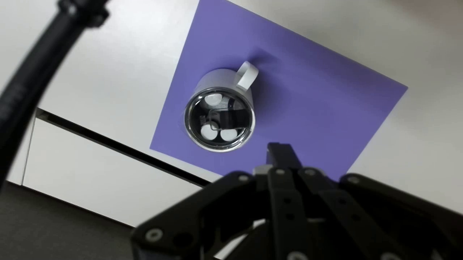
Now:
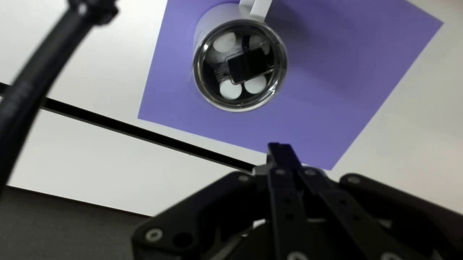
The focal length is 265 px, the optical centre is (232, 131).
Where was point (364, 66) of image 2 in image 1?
[339, 119]
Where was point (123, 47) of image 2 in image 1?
[143, 93]
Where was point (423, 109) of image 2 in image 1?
[401, 160]
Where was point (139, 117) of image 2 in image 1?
[150, 147]
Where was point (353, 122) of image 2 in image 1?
[335, 166]
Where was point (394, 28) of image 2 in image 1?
[362, 89]
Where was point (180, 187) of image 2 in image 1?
hidden
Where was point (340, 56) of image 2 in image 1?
[317, 110]
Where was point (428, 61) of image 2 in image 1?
[399, 118]
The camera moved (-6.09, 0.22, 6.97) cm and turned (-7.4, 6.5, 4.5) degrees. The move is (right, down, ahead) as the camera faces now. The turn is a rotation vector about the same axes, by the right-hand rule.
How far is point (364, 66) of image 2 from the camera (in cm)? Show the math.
Match in image 1: (339, 119)
Lens distortion: small
With the camera's turn undone = (339, 119) rotated by (7.4, -6.5, -4.5) degrees = (304, 78)
Shift in x = 304 − 364 = -60 px
Pixels from centre = 304 − 232 = 72 px
Depth = (focal length × move right − pixels from centre × move ahead) / shift = (265 × (-6.09) − 72 × 6.97) / (-60) = (-1613.85 − 501.84) / (-60) = -2115.69 / (-60) = 35.3 cm
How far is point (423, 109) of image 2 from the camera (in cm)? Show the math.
Match in image 1: (401, 160)
Lens distortion: small
With the camera's turn undone = (401, 160) rotated by (7.4, -6.5, -4.5) degrees = (361, 114)
Shift in x = 361 − 423 = -62 px
Pixels from centre = 361 − 232 = 129 px
Depth = (focal length × move right − pixels from centre × move ahead) / shift = (265 × (-6.09) − 129 × 6.97) / (-62) = (-1613.85 − 899.13) / (-62) = -2512.98 / (-62) = 40.5 cm
